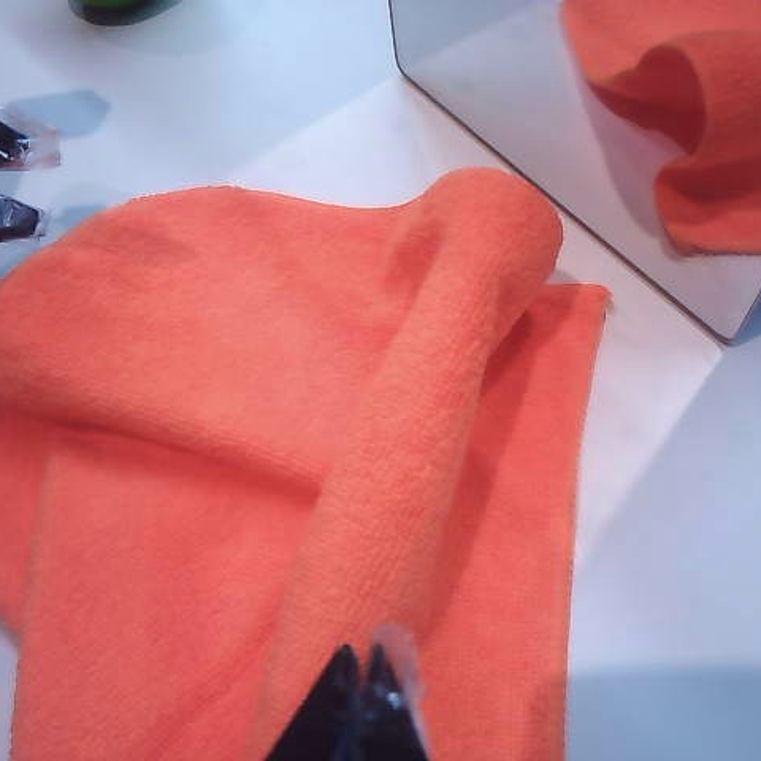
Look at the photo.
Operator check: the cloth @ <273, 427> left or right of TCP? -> left
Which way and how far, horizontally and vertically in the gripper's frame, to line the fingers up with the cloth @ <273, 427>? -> 46 mm to the left and 56 mm down
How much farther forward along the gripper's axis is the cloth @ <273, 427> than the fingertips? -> approximately 131 mm
